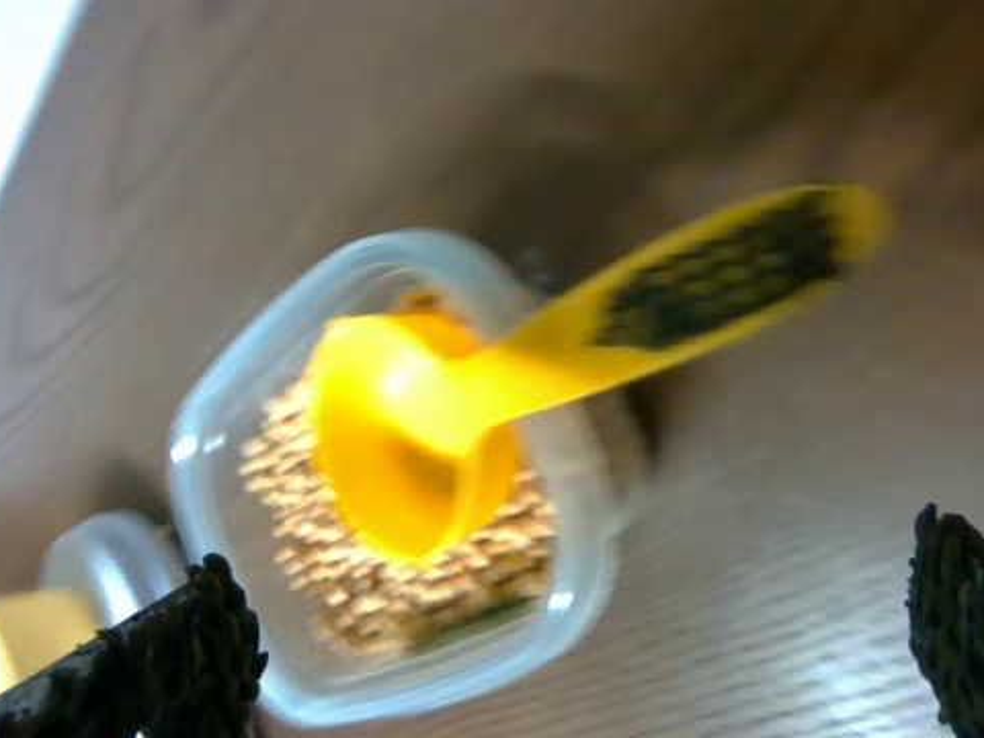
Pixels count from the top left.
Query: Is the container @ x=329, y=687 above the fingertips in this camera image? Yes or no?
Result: No.
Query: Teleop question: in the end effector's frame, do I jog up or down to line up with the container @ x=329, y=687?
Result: Down.
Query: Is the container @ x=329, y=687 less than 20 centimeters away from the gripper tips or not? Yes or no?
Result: Yes.
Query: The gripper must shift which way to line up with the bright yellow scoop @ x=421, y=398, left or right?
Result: Left.
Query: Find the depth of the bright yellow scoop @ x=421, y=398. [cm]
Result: 17.1 centimeters.
